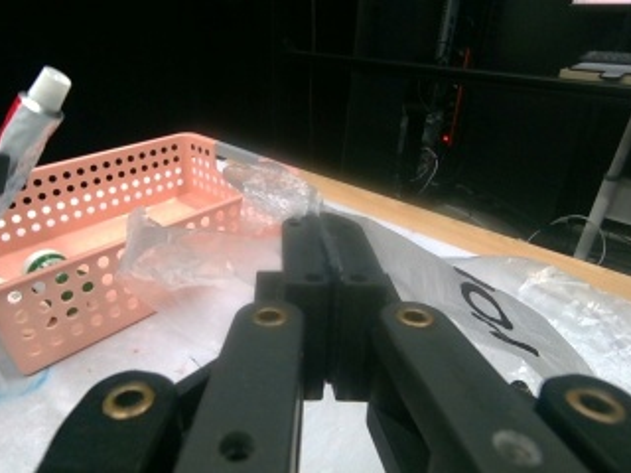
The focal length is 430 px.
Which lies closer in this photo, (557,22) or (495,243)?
(495,243)

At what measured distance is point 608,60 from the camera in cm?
117.8

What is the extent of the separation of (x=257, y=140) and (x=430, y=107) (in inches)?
33.23

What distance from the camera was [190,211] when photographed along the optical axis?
1.702ft

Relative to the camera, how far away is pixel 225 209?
36.7 cm

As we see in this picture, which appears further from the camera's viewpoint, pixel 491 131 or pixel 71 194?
pixel 491 131

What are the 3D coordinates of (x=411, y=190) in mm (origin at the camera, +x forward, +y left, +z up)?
(2017, -437, 214)

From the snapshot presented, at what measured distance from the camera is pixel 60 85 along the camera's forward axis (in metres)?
0.20

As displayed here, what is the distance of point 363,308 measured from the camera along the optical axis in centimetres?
8.1

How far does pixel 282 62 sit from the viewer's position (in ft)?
4.76

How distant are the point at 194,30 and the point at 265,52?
23.8 centimetres

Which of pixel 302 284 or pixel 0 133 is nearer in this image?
pixel 302 284

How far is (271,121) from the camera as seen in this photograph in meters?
1.52

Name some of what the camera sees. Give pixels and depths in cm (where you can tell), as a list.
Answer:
- bag (192,259)
- perforated pink basket (103,178): 47.6 cm

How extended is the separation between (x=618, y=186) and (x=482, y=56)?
0.82m

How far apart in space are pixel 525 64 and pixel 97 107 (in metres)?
1.65

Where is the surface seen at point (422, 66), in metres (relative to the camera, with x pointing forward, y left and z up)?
(1.107, -0.270, 0.433)

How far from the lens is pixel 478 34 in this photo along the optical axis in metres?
1.88
